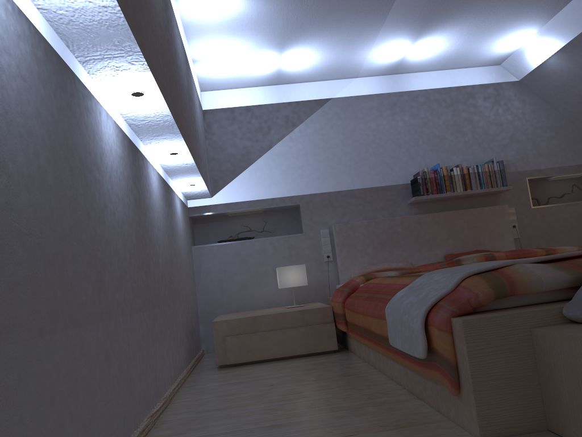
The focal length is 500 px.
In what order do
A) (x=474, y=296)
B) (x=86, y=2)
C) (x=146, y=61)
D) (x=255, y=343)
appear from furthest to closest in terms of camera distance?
(x=255, y=343), (x=146, y=61), (x=474, y=296), (x=86, y=2)

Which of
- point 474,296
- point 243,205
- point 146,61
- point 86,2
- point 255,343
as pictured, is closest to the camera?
point 86,2

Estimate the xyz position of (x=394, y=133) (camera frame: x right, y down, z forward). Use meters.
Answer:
(0.99, -0.81, 4.80)

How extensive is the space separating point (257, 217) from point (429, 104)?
6.51 ft

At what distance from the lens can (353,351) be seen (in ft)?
11.3

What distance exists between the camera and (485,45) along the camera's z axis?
14.6 feet

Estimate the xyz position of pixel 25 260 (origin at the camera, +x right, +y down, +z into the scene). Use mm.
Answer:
(-611, 96, 1161)

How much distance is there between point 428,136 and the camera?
4.82 m

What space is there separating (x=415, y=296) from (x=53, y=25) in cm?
156

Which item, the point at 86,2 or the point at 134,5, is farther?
the point at 134,5

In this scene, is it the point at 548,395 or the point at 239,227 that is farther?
the point at 239,227

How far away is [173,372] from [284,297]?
1762 mm

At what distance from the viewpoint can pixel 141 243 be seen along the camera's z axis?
7.93ft

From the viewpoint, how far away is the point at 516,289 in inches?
65.4

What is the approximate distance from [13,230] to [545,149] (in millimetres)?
4916

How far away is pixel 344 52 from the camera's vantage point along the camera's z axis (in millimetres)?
4244

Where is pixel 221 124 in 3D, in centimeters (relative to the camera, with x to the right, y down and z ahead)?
(-65, -87, 469)

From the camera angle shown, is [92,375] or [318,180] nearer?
[92,375]

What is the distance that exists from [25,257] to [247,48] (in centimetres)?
316

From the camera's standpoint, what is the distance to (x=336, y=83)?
4.82 meters

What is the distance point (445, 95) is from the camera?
488cm

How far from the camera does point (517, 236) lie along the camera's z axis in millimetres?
4732

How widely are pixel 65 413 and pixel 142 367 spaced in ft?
2.94
